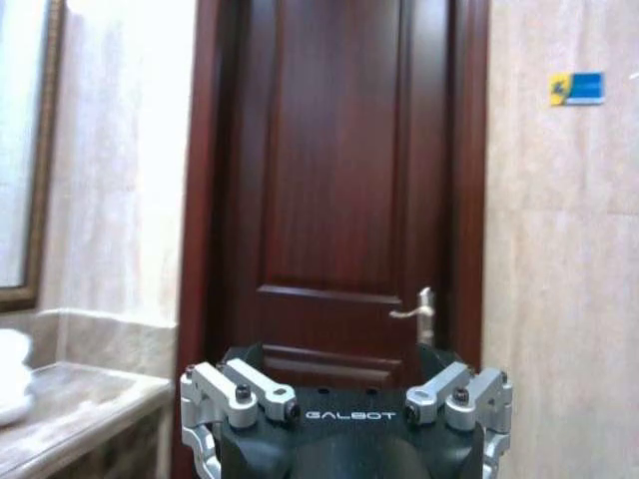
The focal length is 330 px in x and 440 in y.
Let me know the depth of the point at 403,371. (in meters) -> around 0.841 m
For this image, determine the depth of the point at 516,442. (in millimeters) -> around 750 mm
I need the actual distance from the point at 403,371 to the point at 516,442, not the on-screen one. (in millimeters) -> around 277 mm
